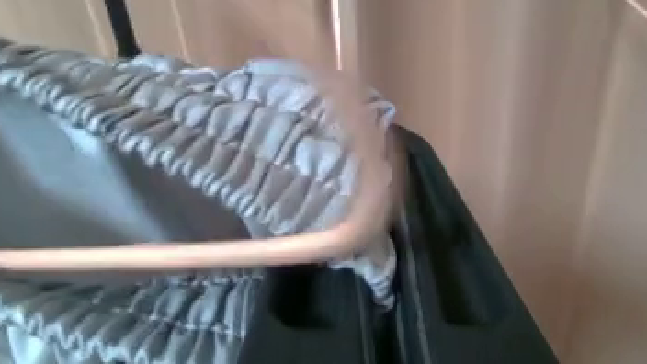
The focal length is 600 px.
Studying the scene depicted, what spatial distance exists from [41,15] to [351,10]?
1.475ft

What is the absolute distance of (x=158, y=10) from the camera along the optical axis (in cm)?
71.8

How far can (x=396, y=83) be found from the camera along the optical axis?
2.085 feet

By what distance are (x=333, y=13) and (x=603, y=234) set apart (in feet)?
1.258

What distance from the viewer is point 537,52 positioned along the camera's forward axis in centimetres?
54.5

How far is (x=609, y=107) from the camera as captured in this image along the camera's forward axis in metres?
0.552

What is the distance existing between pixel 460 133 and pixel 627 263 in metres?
0.245

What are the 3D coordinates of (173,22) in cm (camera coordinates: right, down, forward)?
(-18.7, -19.8, 72.8)

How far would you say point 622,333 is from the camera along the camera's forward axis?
2.430 ft

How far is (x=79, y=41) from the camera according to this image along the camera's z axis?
782 millimetres

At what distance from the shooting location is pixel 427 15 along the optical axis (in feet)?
1.856

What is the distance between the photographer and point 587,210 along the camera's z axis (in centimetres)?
64.0

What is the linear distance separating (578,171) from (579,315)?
0.235 m

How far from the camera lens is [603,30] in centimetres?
50.6

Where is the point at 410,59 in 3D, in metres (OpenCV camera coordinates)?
(0.090, -0.126, 0.607)

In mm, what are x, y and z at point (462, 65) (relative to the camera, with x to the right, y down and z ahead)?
(138, -116, 583)
